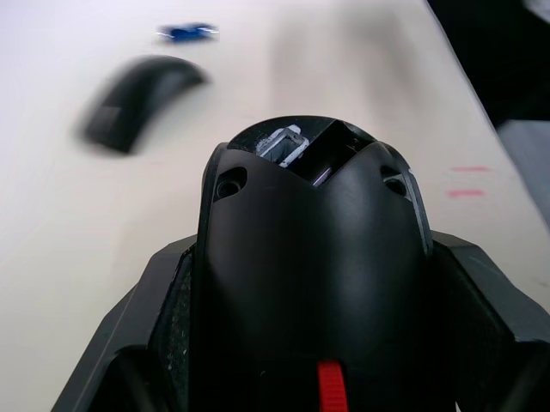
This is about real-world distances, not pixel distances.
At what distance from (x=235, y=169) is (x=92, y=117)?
21.4 cm

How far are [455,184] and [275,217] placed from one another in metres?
0.165

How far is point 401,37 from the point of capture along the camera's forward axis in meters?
0.308

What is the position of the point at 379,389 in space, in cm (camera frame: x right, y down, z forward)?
(2.0, 3.5, 6.6)

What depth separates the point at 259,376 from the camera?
6.6 cm

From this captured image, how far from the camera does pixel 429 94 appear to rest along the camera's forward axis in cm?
25.6

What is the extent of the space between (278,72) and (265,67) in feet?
0.046

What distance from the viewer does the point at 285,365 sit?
0.066 meters

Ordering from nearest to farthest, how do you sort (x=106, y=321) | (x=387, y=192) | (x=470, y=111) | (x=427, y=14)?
(x=106, y=321), (x=387, y=192), (x=470, y=111), (x=427, y=14)

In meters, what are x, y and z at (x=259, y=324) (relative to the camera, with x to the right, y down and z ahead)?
(-0.003, 0.023, 0.069)

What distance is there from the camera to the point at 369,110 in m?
0.246

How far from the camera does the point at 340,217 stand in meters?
0.077

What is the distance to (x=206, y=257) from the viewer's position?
0.255 ft

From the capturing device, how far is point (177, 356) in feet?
0.213

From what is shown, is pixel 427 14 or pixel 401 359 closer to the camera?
pixel 401 359

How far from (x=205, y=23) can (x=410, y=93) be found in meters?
0.212

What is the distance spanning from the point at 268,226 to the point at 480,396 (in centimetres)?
5.3

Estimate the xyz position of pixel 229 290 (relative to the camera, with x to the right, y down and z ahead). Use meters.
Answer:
(-0.010, 0.017, 0.072)

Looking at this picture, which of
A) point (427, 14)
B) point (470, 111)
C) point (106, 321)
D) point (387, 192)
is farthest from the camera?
point (427, 14)

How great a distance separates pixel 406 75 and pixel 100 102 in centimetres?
24.0

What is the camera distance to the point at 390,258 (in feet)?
0.249

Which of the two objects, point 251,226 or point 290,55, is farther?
point 290,55

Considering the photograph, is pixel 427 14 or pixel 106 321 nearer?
pixel 106 321
